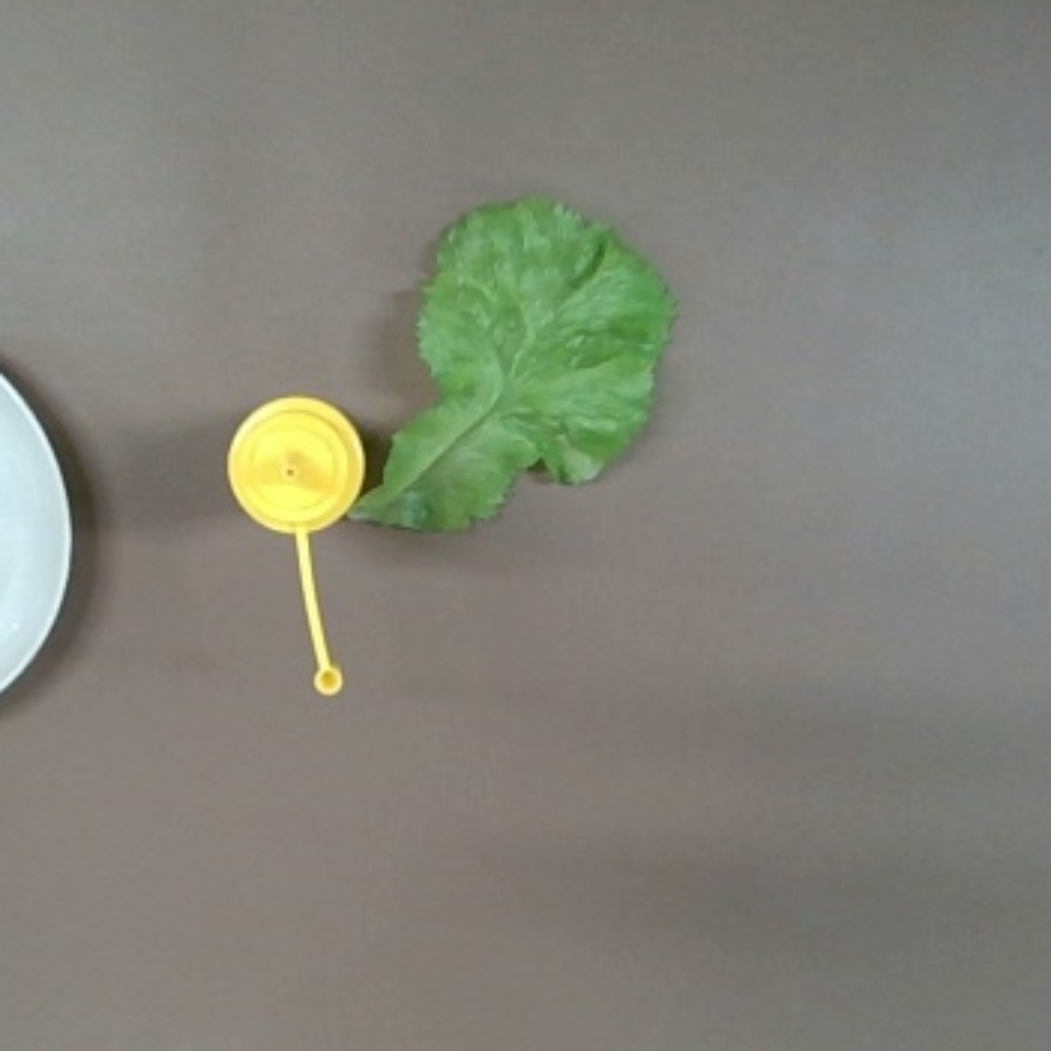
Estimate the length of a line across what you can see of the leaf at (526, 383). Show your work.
Physical size: about 13.9 cm
Opposite edges: (485, 517), (579, 218)
Size in pixels = sqrt((579 - 485)^2 + (517 - 218)^2) = 313 px
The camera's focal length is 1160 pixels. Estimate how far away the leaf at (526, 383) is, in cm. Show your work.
Depth = focal length * physical size / size in pixels = 1160 * 13.9 / 313 = 51.5 cm
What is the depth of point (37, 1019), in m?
0.610
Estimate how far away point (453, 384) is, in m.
0.509
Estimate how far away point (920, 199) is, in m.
0.513
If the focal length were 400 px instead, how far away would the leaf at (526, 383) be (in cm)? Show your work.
Depth = focal length * physical size / size in pixels = 400 * 13.9 / 313 = 17.8 cm
